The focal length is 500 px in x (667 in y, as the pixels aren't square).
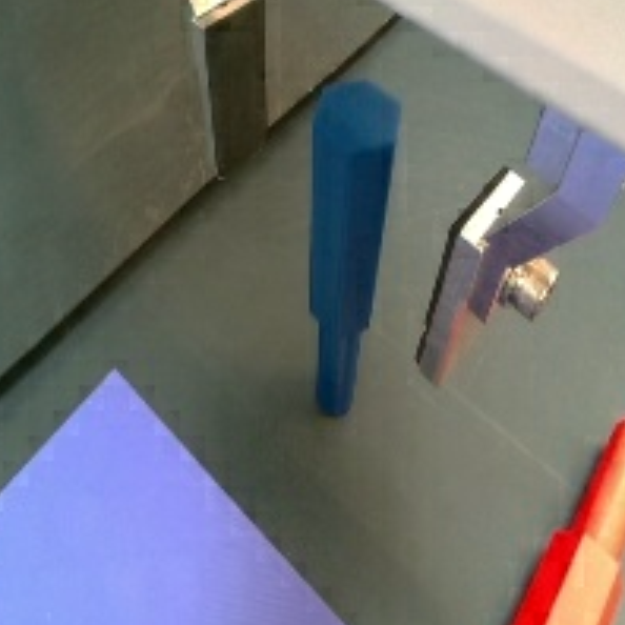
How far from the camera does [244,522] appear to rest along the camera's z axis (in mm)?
120

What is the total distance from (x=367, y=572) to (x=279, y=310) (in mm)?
92

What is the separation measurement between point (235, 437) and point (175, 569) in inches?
3.05

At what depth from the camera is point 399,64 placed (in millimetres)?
314

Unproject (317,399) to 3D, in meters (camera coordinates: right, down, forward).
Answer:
(0.002, 0.026, 0.199)

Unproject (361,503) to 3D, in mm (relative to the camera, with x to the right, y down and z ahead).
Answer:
(18, 52, 179)

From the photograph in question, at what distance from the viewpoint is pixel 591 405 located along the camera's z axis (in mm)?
200

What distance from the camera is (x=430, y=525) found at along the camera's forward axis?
0.576 feet

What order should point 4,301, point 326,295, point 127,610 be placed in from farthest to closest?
point 4,301 → point 326,295 → point 127,610

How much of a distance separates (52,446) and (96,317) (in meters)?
0.10

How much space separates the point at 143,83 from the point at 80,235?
6.1 centimetres

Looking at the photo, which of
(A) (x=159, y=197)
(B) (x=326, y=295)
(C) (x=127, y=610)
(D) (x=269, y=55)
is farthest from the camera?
(D) (x=269, y=55)

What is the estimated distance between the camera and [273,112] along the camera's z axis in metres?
0.27

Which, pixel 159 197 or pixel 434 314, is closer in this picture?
pixel 434 314

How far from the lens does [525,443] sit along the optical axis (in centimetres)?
19.1

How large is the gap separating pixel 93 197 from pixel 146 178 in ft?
0.08

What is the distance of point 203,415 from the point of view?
19.5 cm

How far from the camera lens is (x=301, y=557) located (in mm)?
169

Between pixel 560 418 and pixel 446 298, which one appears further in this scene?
pixel 560 418

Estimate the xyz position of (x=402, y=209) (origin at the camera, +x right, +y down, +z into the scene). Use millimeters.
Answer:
(45, -38, 252)

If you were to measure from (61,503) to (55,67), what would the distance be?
148mm

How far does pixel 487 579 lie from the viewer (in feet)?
0.55

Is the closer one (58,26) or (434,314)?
(434,314)
